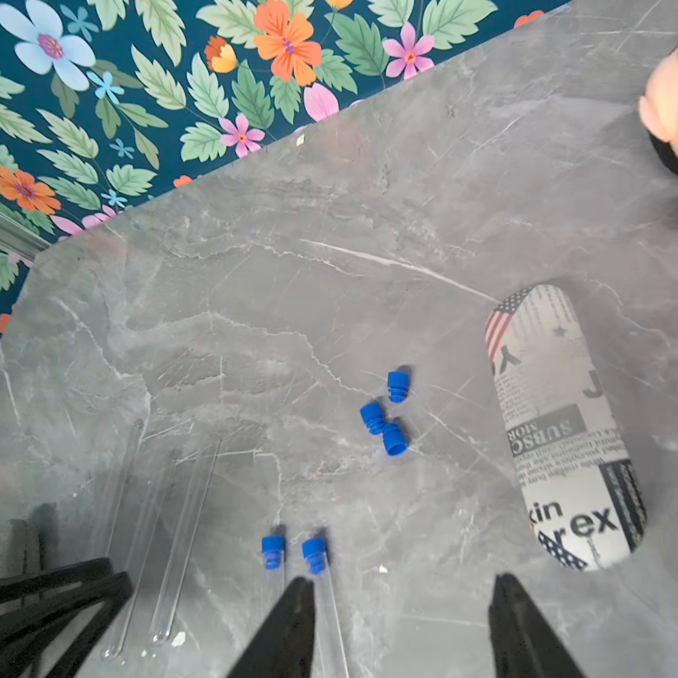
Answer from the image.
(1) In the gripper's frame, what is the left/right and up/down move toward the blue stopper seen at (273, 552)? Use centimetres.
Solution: 8.5 centimetres left and 16.0 centimetres down
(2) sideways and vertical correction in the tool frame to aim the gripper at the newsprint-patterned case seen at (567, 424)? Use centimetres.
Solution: 9.5 centimetres right and 4.1 centimetres down
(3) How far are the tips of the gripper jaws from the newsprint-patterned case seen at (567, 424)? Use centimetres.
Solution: Approximately 16.2 centimetres
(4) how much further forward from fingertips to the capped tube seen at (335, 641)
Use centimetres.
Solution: Approximately 10.1 centimetres
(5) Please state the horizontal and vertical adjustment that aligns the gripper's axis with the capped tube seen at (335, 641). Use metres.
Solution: 0.036 metres left and 0.183 metres down
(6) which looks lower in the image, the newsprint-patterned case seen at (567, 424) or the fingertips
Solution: The fingertips
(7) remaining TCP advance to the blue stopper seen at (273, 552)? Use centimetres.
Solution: Approximately 14.6 centimetres
